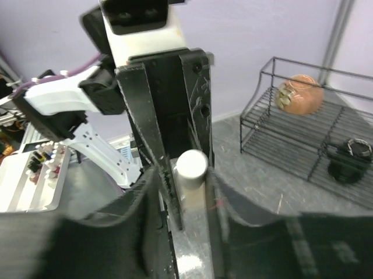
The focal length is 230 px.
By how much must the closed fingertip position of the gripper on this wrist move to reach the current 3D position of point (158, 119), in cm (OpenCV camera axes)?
(-2.1, -3.8, 5.1)

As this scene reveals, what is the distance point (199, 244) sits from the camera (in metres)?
0.60

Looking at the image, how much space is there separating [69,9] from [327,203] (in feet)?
2.79

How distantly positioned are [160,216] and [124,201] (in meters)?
0.62

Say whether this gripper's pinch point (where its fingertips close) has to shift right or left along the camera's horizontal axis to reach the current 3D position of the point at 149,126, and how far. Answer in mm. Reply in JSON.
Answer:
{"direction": "left", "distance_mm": 25}

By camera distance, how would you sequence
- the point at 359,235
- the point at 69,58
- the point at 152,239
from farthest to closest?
the point at 69,58 > the point at 152,239 > the point at 359,235

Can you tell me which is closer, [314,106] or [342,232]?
[342,232]

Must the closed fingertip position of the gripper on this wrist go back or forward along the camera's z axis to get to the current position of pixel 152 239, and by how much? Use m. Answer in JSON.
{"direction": "back", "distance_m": 0.037}

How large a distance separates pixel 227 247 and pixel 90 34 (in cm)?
26.0

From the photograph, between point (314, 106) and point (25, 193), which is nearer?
point (314, 106)

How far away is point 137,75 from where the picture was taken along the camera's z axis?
0.533 feet

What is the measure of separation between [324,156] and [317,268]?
769mm

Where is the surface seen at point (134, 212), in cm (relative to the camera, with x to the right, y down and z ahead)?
(-1.7, 2.5, 7.8)

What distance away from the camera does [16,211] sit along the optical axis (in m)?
0.75

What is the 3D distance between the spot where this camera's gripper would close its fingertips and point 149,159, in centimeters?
5.3

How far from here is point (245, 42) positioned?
2.449 feet

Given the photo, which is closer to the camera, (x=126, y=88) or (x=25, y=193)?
(x=126, y=88)

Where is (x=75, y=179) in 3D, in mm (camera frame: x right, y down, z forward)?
(-408, 145, 835)

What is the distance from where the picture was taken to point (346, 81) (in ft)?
2.71

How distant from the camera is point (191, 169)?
133mm

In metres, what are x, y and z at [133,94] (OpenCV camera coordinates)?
(-0.038, -0.033, 0.165)

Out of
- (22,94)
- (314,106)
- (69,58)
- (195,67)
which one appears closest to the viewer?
(195,67)

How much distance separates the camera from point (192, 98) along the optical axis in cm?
17.4

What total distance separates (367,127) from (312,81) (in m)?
0.30

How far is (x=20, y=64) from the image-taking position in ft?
2.12

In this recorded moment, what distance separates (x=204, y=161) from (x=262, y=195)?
0.58 meters

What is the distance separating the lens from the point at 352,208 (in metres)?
0.59
